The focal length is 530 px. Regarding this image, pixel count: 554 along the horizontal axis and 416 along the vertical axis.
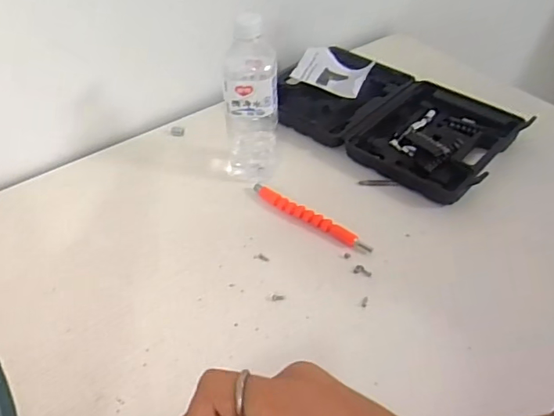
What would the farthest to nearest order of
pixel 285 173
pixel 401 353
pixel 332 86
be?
pixel 332 86 → pixel 285 173 → pixel 401 353

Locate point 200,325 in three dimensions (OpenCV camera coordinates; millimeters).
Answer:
(-77, 119, 529)

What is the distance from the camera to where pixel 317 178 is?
0.691m

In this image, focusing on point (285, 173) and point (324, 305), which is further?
point (285, 173)

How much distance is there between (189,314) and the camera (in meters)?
0.538

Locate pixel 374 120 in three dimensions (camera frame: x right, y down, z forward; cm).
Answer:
(13.4, -12.1, 73.3)

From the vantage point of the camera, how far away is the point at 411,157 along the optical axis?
681 millimetres

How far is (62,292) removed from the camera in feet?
1.813

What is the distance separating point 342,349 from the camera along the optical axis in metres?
0.520

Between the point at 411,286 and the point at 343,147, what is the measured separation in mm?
225

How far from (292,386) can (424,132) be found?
1.815 ft

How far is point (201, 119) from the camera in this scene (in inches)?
29.33

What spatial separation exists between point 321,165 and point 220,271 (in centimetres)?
21.5

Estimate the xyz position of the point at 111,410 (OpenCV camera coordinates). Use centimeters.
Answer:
(-14.9, 18.2, 46.6)

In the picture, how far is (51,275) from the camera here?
56.7cm

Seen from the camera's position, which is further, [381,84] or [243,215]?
[381,84]

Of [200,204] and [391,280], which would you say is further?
[200,204]

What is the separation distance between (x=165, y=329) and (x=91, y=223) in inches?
7.28

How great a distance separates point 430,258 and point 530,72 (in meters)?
0.984

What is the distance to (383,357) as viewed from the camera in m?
0.503

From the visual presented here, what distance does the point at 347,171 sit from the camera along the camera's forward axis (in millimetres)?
691

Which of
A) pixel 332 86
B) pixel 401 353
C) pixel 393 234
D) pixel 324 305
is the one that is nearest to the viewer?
pixel 401 353

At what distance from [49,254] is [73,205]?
0.282ft
